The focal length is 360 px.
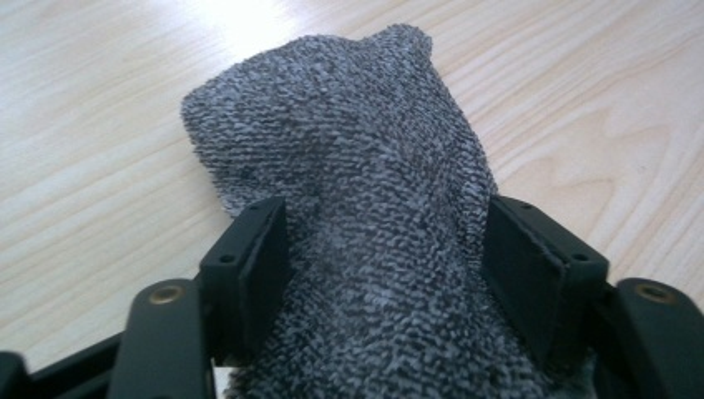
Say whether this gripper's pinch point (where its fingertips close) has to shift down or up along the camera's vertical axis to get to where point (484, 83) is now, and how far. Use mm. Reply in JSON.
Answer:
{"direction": "up", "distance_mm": 61}

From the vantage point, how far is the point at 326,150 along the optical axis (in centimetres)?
9.4

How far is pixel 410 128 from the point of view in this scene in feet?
0.331

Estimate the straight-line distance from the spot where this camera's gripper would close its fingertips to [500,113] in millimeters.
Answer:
83

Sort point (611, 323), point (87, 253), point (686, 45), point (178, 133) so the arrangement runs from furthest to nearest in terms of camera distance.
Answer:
point (686, 45) > point (178, 133) > point (87, 253) > point (611, 323)

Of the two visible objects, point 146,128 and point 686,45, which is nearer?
point 146,128

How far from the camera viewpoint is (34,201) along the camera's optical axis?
0.138 m

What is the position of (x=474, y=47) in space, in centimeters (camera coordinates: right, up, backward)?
(6.0, 7.5, -17.7)

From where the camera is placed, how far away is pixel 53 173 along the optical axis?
0.144 metres

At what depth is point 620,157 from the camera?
0.145m

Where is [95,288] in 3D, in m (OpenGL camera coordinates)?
(-0.088, -0.030, -0.122)

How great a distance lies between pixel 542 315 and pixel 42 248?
16.1 cm

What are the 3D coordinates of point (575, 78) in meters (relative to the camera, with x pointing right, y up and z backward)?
(0.104, 0.056, -0.166)

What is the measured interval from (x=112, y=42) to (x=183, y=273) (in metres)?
0.135

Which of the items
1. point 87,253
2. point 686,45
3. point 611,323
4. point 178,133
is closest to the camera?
point 611,323

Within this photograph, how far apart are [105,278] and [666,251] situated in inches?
7.74

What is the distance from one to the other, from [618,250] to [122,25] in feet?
0.813

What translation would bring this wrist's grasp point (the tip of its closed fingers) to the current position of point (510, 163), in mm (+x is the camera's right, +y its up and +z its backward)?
(54, 22, -31)

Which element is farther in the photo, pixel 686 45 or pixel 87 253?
pixel 686 45

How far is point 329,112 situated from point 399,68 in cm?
3.5

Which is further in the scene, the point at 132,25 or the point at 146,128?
the point at 132,25

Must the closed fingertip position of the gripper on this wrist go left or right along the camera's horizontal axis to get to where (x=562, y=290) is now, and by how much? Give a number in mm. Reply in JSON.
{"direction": "right", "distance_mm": 29}

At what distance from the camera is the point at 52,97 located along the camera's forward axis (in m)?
0.163

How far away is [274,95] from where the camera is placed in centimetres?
9.9

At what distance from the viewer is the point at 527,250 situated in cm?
7.6

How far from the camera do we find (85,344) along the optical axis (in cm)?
11.4

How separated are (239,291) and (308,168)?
42 mm
